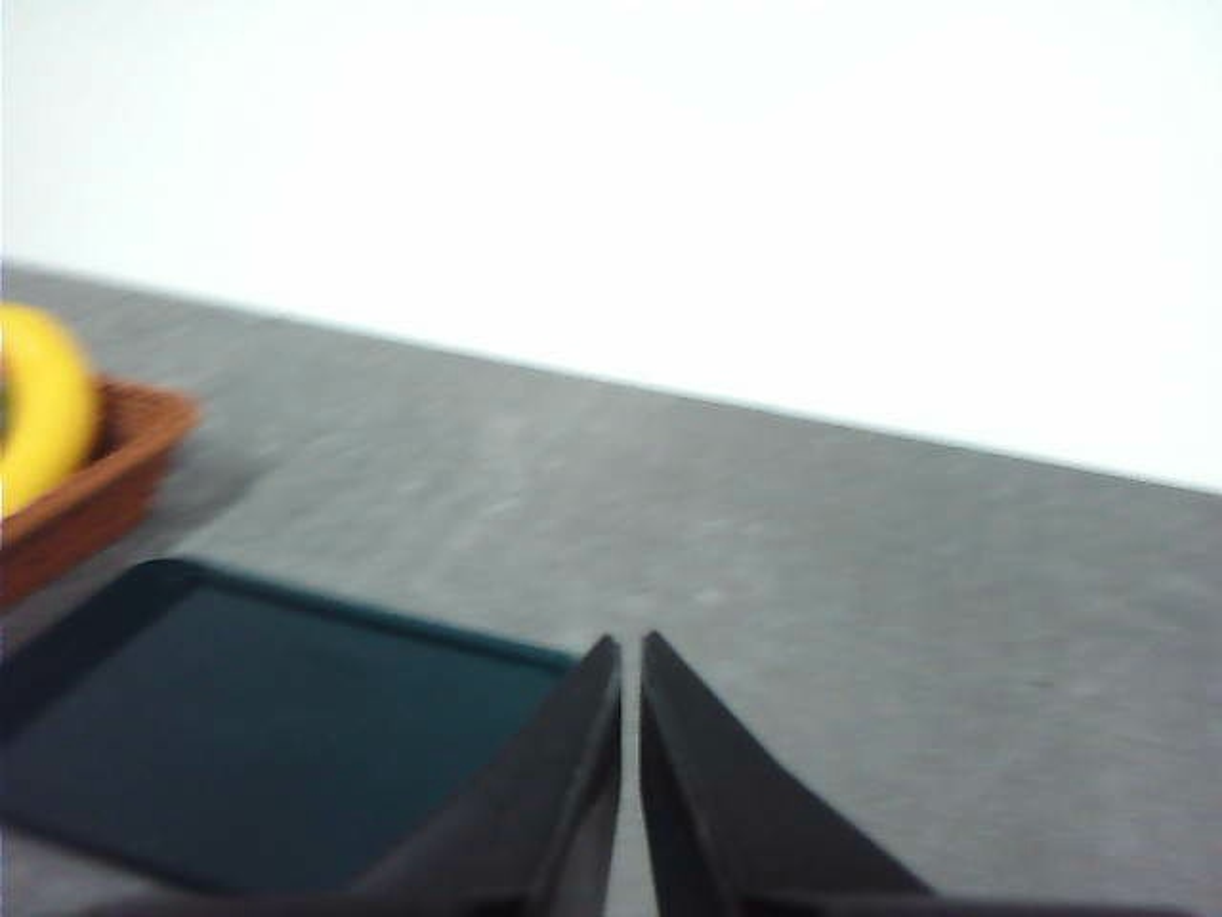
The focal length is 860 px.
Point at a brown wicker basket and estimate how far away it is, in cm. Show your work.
Position in the image: (69, 524)
Edge pixels: (20, 596), (161, 390)
Size in pixels = √((161 − 20)² + (596 − 390)²) = 250 px
Physical size ≈ 14.0 cm
Distance from the camera = focal length × physical size ÷ size in pixels = 860 × 14.0 ÷ 250 = 48.2 cm
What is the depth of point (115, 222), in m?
0.819
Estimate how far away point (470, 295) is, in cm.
75.8
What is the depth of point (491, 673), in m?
0.432
